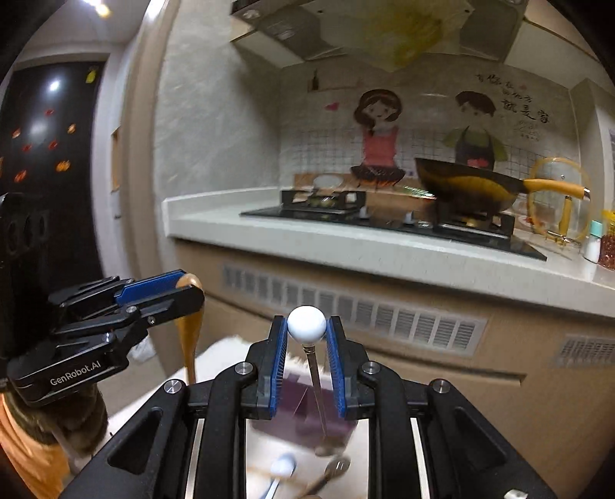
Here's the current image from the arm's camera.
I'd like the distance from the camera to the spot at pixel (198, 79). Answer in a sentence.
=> Looking through the camera, the spot at pixel (198, 79) is about 538mm away.
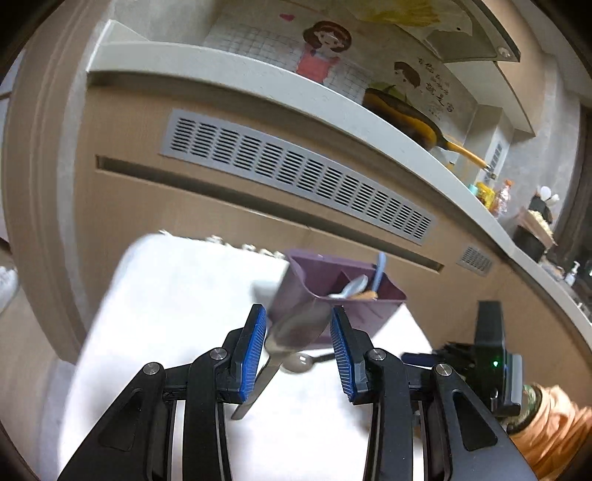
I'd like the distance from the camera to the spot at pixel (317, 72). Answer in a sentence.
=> Looking through the camera, the spot at pixel (317, 72) is about 707mm away.
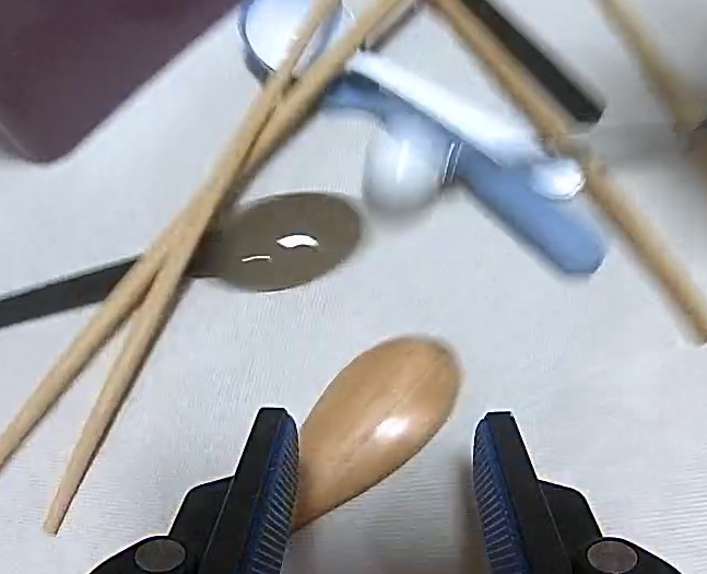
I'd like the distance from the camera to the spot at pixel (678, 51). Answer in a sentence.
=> Looking through the camera, the spot at pixel (678, 51) is about 208mm away.
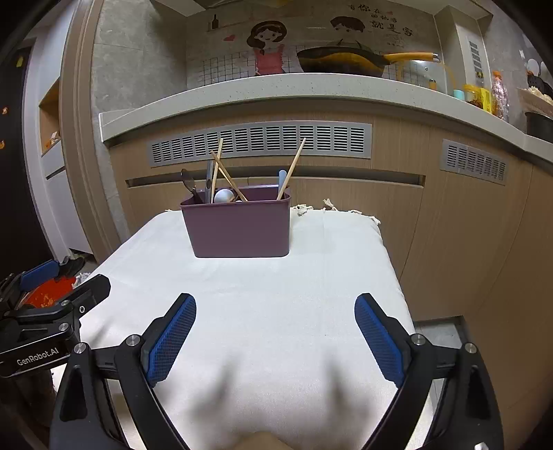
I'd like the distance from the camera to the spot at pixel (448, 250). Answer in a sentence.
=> Looking through the camera, the spot at pixel (448, 250) is about 481mm away.
